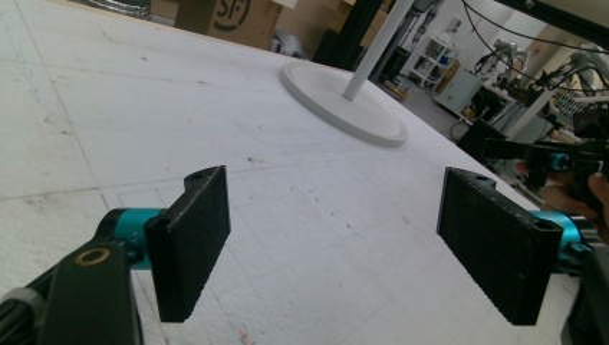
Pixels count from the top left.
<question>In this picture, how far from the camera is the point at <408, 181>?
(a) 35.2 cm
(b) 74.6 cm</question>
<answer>a</answer>
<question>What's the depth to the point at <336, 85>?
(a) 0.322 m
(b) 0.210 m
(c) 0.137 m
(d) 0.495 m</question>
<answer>d</answer>
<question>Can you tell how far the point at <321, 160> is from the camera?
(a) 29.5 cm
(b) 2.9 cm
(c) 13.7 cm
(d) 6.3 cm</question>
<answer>a</answer>
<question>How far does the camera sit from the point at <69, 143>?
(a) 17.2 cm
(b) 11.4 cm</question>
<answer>a</answer>
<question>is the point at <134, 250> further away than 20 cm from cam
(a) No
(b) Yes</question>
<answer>a</answer>
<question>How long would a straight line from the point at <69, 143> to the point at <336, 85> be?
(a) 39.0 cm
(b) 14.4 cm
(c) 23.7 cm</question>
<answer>a</answer>
